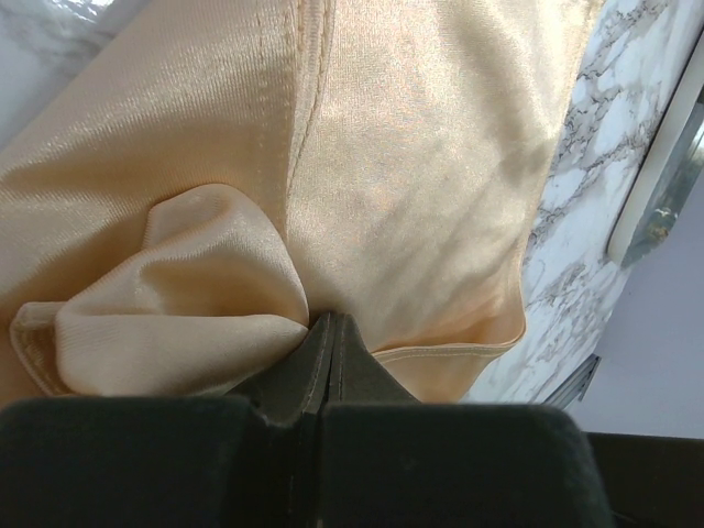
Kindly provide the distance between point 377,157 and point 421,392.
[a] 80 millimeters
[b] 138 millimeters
[b]
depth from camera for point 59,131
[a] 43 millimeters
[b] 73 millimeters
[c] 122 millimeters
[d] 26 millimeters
[b]
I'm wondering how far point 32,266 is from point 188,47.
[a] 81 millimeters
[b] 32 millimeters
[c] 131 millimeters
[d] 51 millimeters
[d]
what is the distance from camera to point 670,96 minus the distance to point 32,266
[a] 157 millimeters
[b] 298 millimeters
[b]
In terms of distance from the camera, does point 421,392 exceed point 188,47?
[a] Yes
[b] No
[a]
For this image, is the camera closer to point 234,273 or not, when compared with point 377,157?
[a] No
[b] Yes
[b]
